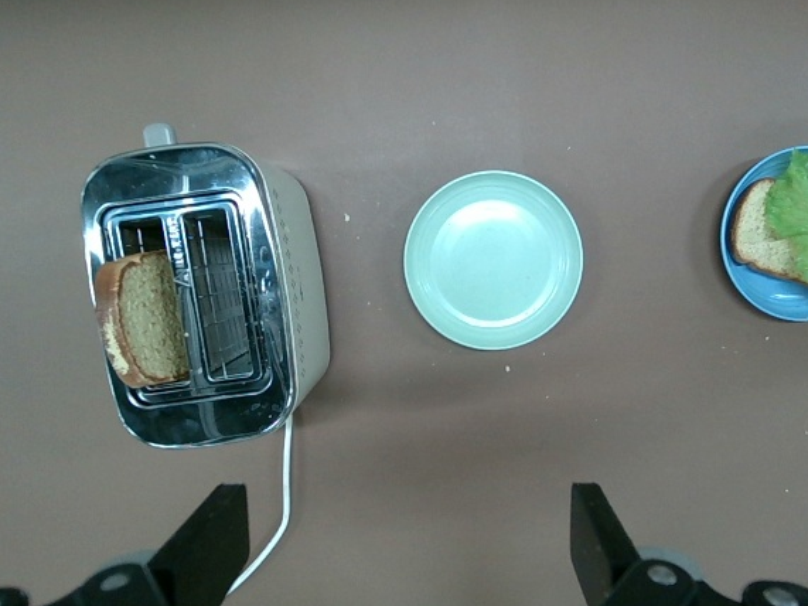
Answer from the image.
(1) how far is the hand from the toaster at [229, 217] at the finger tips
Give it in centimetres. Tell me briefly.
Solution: 33.7 cm in a straight line.
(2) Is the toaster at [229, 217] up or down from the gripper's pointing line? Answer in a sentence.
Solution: The gripper should go up.
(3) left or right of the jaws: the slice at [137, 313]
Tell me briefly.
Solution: Left, that's it.
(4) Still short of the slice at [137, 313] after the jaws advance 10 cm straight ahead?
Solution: Yes
